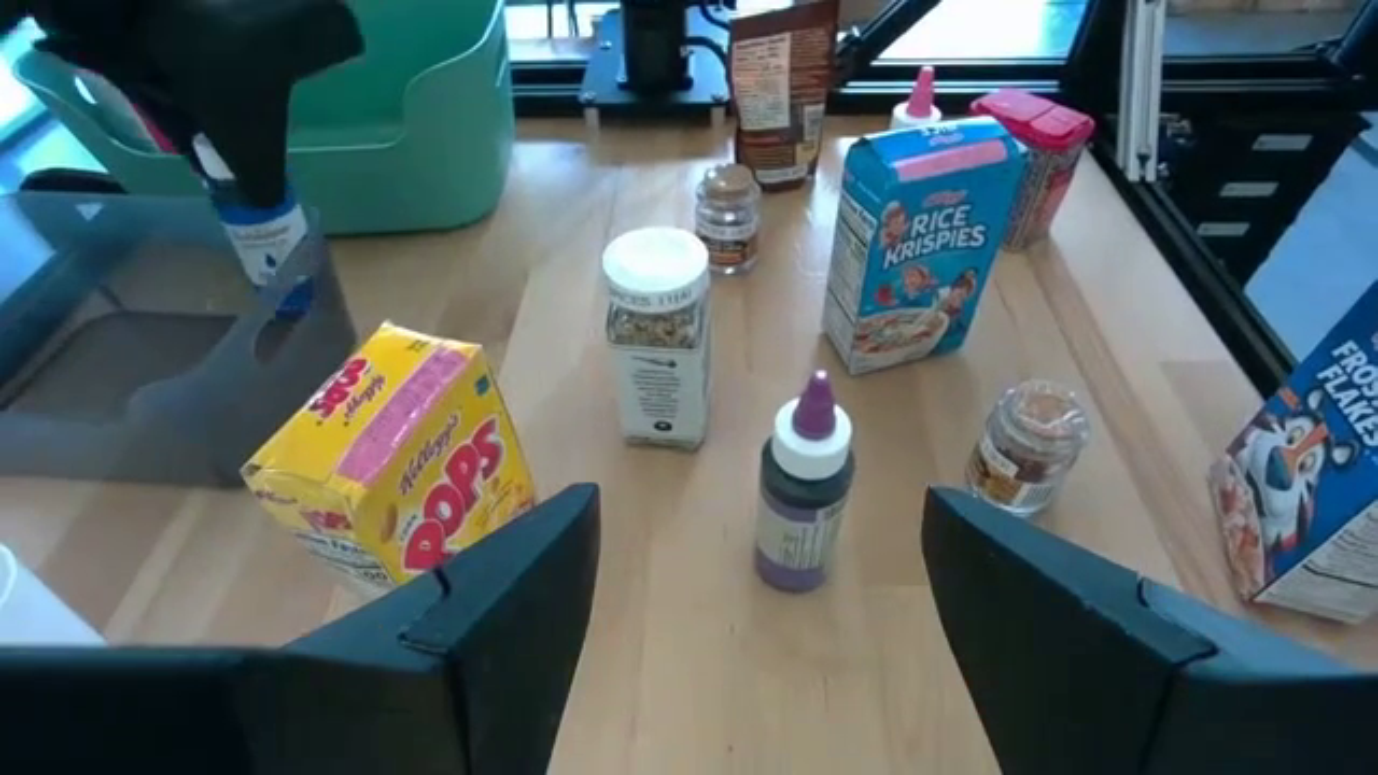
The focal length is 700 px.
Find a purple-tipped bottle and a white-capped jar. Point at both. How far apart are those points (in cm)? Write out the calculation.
Purple-tipped bottle: pixel (802, 485), depth ~ 25.3 cm
White-capped jar: pixel (657, 334), depth ~ 30.1 cm
Gap across the image ~ 8.0 cm
Depth gap = 30.1 - 25.3 = 4.8 cm
Straight-line distance = sqrt(gap across the image**2 + depth gap**2) = sqrt(8.0**2 + 4.8**2) = 9.3 cm
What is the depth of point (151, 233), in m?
0.40
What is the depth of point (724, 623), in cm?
30.0
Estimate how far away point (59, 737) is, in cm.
3.6
